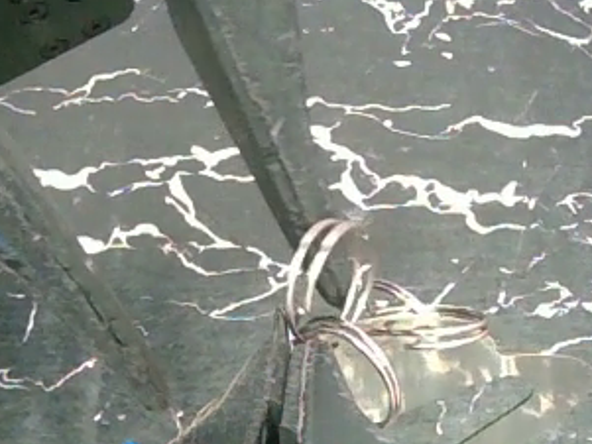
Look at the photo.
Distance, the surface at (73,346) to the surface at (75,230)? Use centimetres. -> Around 5.1 cm
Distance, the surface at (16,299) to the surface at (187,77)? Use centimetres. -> Around 12.9 cm
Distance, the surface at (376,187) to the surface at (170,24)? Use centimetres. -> Around 13.0 cm
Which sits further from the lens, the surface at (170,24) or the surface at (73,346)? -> The surface at (170,24)
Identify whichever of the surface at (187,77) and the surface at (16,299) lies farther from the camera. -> The surface at (187,77)
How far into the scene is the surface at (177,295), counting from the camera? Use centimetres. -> Around 34.6 cm
